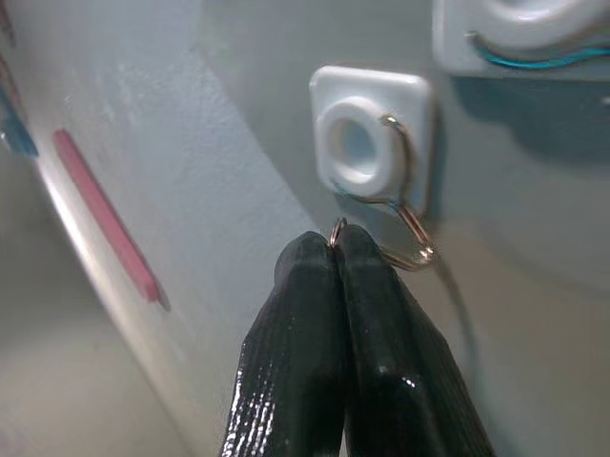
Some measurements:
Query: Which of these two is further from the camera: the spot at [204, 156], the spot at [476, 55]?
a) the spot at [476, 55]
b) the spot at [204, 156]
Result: b
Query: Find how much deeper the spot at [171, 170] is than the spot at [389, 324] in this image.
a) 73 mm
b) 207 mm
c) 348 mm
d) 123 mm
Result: b
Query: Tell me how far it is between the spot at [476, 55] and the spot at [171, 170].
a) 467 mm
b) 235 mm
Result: b
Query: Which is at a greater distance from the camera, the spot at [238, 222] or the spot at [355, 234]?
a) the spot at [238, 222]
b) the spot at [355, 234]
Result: a
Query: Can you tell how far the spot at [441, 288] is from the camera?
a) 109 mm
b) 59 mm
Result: a
